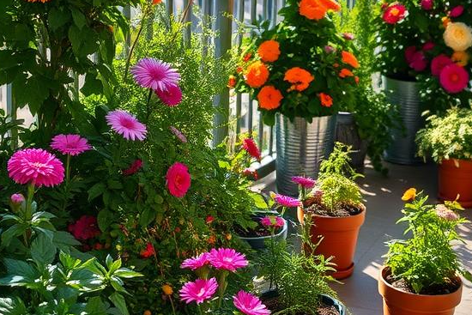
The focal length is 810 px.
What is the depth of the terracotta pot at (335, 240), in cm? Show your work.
Edge pixels: (337, 216), (337, 280)
Real size ~ 23.0 cm
Size in pixels = 280 - 216 = 64 px
Distance = focal length * real size / size in pixels = 810 * 23.0 / 64 = 291.1 cm
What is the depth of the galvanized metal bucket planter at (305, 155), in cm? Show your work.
Edge pixels: (297, 116), (297, 195)
Real size ~ 35.2 cm
Size in pixels = 195 - 116 = 79 px
Distance = focal length * real size / size in pixels = 810 * 35.2 / 79 = 360.9 cm
